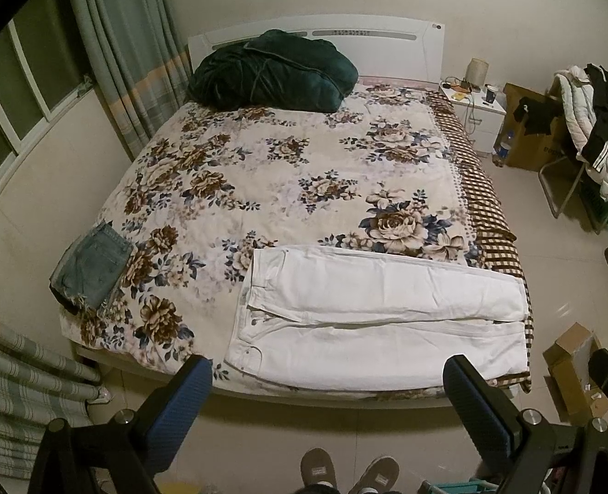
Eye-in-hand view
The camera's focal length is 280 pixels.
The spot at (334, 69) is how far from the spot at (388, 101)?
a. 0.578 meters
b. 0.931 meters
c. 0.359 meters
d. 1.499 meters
c. 0.359 meters
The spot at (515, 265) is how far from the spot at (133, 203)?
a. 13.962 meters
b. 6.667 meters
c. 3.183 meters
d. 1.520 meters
d. 1.520 meters
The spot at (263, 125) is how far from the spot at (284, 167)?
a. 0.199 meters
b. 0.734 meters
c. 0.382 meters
c. 0.382 meters
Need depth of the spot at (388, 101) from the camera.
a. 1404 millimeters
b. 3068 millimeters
a. 1404 millimeters
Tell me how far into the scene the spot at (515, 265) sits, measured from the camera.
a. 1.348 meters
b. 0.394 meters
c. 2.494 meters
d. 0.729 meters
d. 0.729 meters
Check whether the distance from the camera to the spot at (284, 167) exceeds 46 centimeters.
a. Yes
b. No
a. Yes
